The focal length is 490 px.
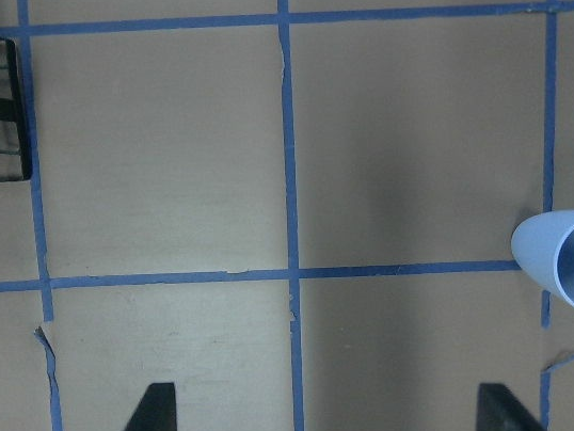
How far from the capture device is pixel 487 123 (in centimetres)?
45.6

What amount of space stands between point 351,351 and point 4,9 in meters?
0.46

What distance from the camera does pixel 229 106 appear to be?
0.46 m

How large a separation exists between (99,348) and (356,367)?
0.25 meters

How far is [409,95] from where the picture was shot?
17.89 inches

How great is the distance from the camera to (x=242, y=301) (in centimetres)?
47.6

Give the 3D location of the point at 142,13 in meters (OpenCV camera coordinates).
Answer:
(-0.132, -0.185, 0.450)

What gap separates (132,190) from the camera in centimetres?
46.7

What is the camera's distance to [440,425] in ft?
1.59

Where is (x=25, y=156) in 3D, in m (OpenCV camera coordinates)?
(-0.243, -0.055, 0.457)

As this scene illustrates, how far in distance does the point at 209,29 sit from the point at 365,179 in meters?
0.20

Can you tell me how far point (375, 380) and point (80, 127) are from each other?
0.37m

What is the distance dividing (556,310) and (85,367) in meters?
0.46

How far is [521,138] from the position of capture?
457mm

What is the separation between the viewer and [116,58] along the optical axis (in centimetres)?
45.5

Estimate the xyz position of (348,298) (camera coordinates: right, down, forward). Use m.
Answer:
(0.059, 0.079, 0.474)

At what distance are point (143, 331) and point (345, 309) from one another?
0.20 m

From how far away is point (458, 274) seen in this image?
0.47 meters
